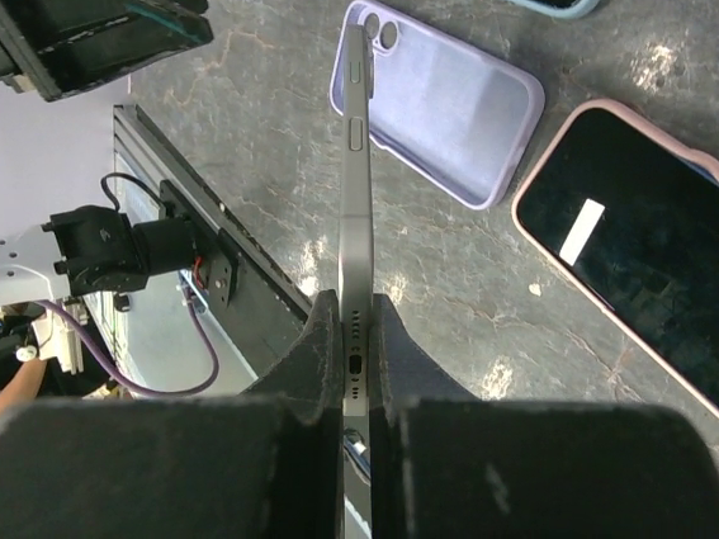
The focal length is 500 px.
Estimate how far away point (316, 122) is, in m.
0.384
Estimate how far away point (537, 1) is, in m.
0.225
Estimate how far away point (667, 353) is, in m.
0.210
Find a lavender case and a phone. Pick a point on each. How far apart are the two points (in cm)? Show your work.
Lavender case: pixel (454, 110), depth ≈ 28.0 cm
Phone: pixel (635, 212), depth ≈ 20.9 cm
Gap in the image plane ≈ 8.9 cm
Depth gap = 28.0 - 20.9 = 7.1 cm
Straight-line distance = sqrt(gap in the image plane^2 + depth gap^2) = sqrt(8.9^2 + 7.1^2) = 11.4 cm
